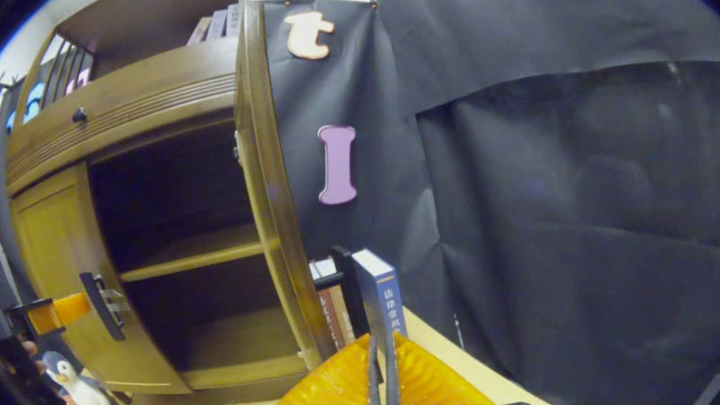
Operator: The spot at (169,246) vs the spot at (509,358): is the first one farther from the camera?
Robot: No.
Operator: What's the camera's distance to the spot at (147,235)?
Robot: 63.4 cm.
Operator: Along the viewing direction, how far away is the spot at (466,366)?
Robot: 44.7 cm.
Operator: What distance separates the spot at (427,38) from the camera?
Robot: 85.4 cm.
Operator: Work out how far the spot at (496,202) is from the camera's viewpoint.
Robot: 74.0 cm.
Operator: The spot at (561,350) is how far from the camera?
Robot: 54.3 cm.
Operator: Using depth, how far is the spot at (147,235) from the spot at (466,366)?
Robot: 86.1 cm.
